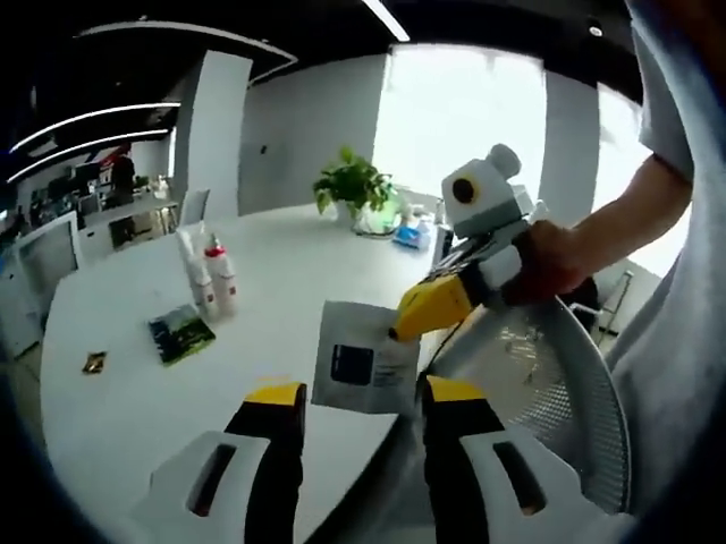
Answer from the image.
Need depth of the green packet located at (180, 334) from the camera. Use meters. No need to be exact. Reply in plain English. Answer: Approximately 0.3 m.
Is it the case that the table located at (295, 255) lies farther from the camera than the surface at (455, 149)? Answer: Nope.
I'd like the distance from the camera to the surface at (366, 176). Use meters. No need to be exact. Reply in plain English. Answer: Roughly 1.1 m from the viewpoint.
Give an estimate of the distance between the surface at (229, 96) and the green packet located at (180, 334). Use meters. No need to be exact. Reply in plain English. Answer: Roughly 3.1 m.
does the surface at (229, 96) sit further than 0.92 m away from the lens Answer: Yep.
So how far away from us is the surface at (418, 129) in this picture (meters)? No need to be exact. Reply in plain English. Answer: Close to 2.2 m.
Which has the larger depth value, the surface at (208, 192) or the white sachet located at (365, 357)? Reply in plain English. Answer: I think the surface at (208, 192).
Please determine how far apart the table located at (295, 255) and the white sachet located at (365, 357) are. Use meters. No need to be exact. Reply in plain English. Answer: They're about 0.7 m apart.
